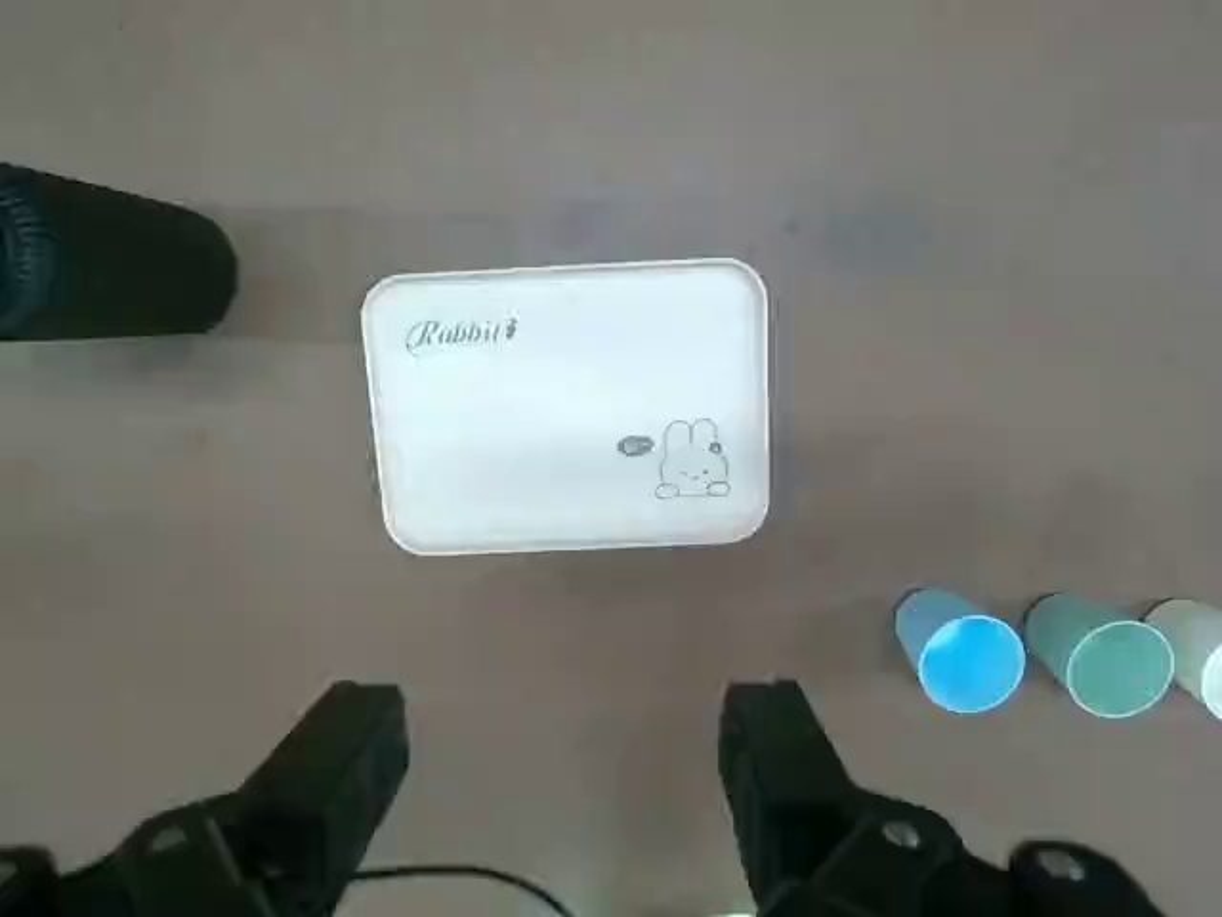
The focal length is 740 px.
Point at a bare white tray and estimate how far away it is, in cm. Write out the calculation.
Pixel: (564, 405)
Edge pixels: (370, 415), (767, 399)
Apparent span = sqrt((767 - 370)**2 + (415 - 399)**2) = 397 px
True span ~ 31.2 cm
Depth = focal length * true span / apparent span = 740 * 31.2 / 397 = 58.2 cm
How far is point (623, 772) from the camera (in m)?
0.65
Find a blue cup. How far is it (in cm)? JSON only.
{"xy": [959, 652], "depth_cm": 53.6}
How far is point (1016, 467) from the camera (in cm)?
58.9
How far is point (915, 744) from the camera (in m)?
0.64
